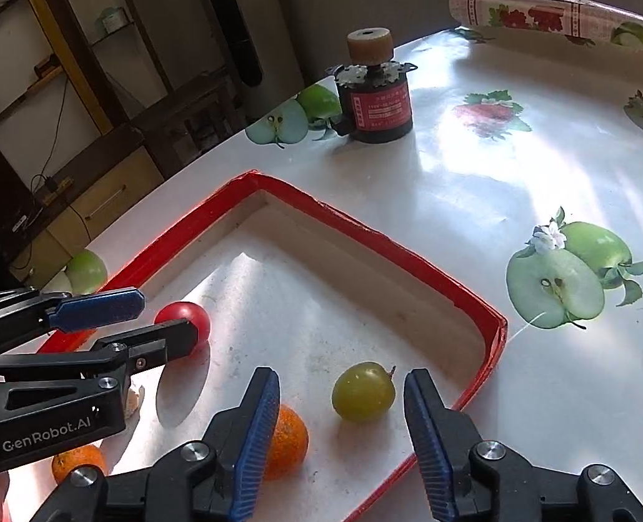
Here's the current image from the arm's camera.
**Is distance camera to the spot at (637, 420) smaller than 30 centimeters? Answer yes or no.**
Yes.

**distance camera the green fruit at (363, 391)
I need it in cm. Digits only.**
15.5

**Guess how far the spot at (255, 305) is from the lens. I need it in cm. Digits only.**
22.6

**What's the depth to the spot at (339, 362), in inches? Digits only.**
7.4

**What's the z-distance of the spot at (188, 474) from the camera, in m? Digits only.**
0.069

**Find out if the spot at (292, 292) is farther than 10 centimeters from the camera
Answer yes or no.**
Yes.

